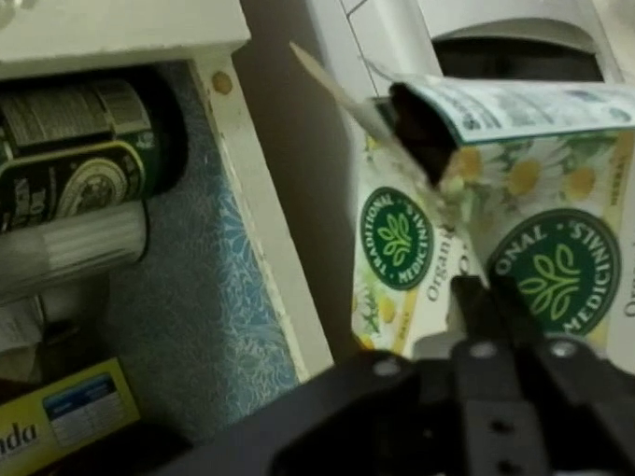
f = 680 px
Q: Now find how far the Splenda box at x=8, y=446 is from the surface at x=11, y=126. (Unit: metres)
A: 0.241
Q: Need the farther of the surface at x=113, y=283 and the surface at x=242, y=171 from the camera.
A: surface at x=113, y=283
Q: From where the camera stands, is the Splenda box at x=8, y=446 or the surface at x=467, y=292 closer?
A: surface at x=467, y=292
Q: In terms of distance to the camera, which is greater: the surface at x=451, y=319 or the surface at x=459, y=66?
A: surface at x=459, y=66
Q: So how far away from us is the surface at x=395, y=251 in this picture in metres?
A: 0.191
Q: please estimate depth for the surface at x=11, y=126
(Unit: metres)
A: 0.296
